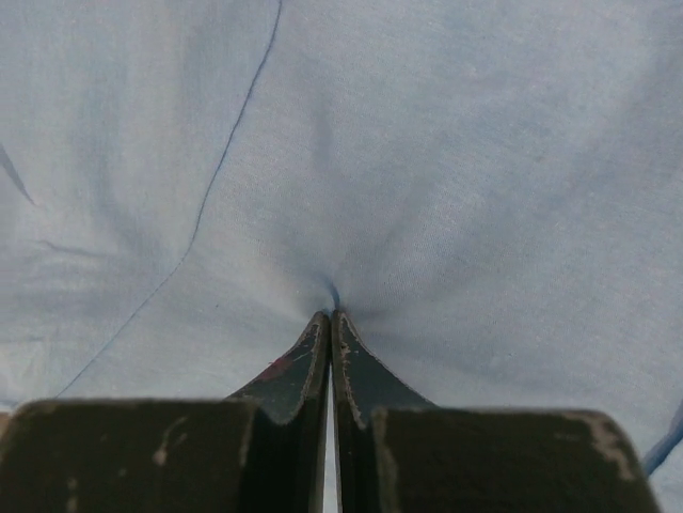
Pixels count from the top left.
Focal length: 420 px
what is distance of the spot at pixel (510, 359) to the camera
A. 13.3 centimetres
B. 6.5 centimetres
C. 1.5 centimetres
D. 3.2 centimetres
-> A. 13.3 centimetres
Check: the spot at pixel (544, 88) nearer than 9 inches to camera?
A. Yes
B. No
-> A. Yes
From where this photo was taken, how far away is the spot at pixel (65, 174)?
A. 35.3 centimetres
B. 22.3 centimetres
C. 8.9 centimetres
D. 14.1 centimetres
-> D. 14.1 centimetres
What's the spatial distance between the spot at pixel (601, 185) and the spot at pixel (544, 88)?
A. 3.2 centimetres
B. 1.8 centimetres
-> A. 3.2 centimetres
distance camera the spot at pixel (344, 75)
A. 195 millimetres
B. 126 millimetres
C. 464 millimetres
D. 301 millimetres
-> B. 126 millimetres
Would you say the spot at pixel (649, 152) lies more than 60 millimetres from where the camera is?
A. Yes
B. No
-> A. Yes
